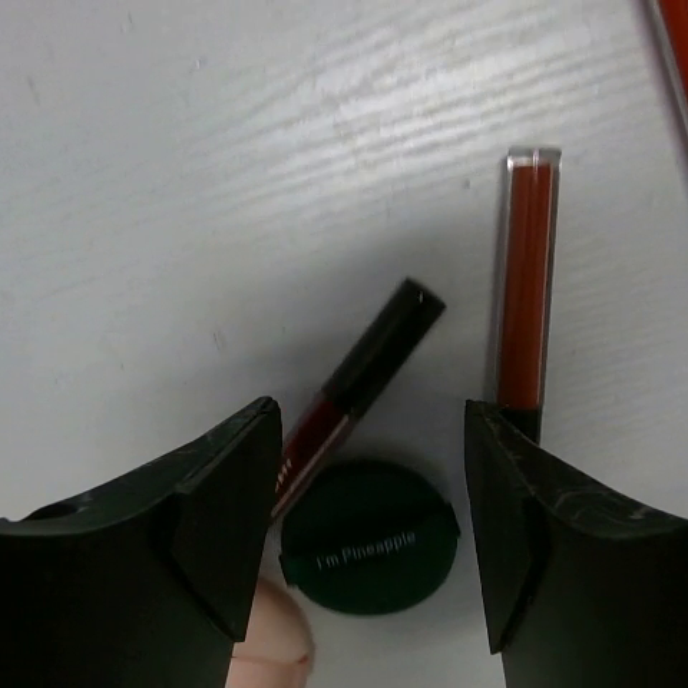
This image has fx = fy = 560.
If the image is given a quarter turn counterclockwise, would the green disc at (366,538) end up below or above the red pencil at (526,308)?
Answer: below
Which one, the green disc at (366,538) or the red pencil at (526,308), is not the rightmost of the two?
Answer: the green disc
